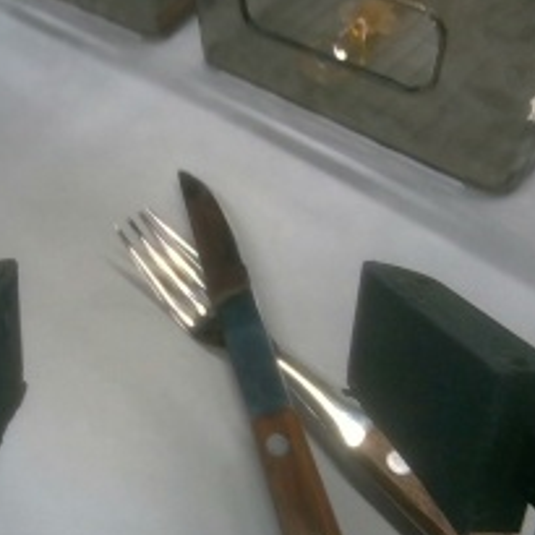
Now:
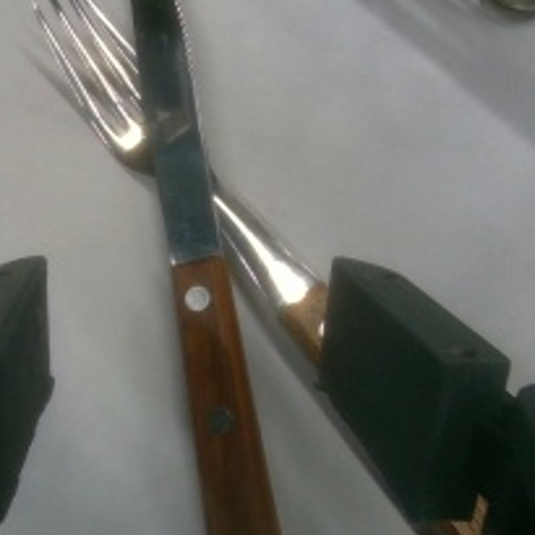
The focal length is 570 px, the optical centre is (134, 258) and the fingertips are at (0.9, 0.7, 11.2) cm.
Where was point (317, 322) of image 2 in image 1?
[383, 455]
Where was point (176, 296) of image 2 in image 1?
[258, 444]
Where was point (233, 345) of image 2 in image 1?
[314, 483]
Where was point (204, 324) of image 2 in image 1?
[287, 467]
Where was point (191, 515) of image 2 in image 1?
out of view
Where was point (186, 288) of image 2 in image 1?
[266, 437]
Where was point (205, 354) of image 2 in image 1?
[291, 492]
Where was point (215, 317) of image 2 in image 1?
[295, 460]
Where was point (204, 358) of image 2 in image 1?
[291, 496]
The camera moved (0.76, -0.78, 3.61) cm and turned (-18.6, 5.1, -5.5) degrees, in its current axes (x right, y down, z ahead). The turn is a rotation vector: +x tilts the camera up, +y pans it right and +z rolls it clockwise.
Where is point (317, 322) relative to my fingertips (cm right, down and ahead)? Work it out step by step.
In image 1: (383, 455)
Lens distortion: small
Corrected for the turn = (383, 455) rotated by (18.6, -5.1, 5.5) degrees = (302, 278)
Shift in y = 278 - 322 = -44 px
Pixels from centre = 278 - 258 = 20 px
Depth = (focal length * move down - pixels from centre * move ahead) / shift = (570 * (-0.78) - 20 * 3.61) / (-44) = (-444.6 - 72.2) / (-44) = -516.8 / (-44) = 11.7 cm
Right of the camera = (x - centre x) * depth / focal length = (317 - 134) * 11.7 / 570 = 3.8 cm
Down from the camera = (y - centre y) * depth / focal length = (322 - 258) * 11.7 / 570 = 1.3 cm
From the fingertips = (right, down, depth) - fingertips = (3.8, 1.3, 11.7) - (0.9, 0.7, 11.2) = (2.9, 0.6, 0.5) cm
Between the fingers? maybe
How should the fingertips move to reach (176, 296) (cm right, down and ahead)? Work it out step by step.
In image 1: (258, 444)
Lens distortion: small
Corrected for the turn = (258, 444) rotated by (18.6, -5.1, 5.5) degrees = (192, 260)
Shift in y = 260 - 296 = -36 px
Pixels from centre = 260 - 258 = 2 px
Depth = (focal length * move down - pixels from centre * move ahead) / shift = (570 * (-0.78) - 2 * 3.61) / (-36) = (-444.6 - 7.22) / (-36) = -451.82 / (-36) = 12.6 cm
Right of the camera = (x - centre x) * depth / focal length = (176 - 134) * 12.6 / 570 = 0.9 cm
Down from the camera = (y - centre y) * depth / focal length = (296 - 258) * 12.6 / 570 = 0.8 cm
From the fingertips = (right, down, depth) - fingertips = (0.9, 0.8, 12.6) - (0.9, 0.7, 11.2) = (0.0, 0.1, 1.4) cm
Between the fingers? maybe
